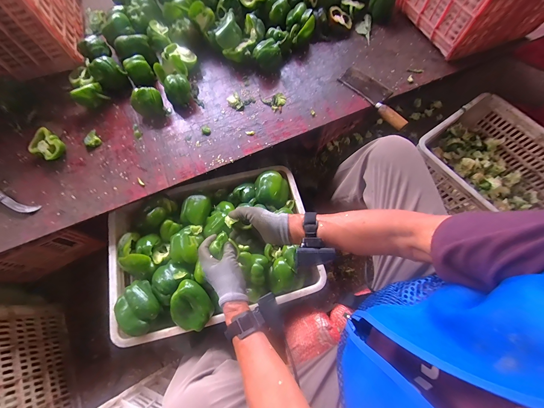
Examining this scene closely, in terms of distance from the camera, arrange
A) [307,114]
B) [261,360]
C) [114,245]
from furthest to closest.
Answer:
[307,114] > [114,245] > [261,360]

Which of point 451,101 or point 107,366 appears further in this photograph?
point 451,101

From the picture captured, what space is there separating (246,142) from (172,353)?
0.712m

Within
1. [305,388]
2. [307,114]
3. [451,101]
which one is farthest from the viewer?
[451,101]

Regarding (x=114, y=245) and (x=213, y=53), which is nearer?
(x=114, y=245)

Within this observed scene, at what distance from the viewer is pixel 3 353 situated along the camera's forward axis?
628 mm

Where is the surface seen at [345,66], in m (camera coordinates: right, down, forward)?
(0.236, -0.441, 0.766)

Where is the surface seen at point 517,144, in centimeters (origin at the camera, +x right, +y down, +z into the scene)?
(83.2, -20.0, 81.0)

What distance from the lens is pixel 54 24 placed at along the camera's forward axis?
2.271 ft

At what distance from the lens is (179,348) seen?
0.758m

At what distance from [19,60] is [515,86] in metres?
1.884

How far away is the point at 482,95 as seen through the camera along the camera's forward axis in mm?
789

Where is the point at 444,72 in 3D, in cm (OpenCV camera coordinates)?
(53.8, -41.1, 74.5)

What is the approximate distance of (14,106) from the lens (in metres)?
0.687

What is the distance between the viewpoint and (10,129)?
0.691 meters

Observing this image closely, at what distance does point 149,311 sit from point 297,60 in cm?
83.7

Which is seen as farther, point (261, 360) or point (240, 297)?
point (240, 297)

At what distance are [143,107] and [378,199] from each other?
66.6 centimetres

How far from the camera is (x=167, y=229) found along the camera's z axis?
0.619 metres

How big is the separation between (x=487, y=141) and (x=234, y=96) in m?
0.909

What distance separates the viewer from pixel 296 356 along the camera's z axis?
0.553 m

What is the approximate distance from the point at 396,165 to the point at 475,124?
24.76 inches

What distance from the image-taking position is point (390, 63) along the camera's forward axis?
753mm
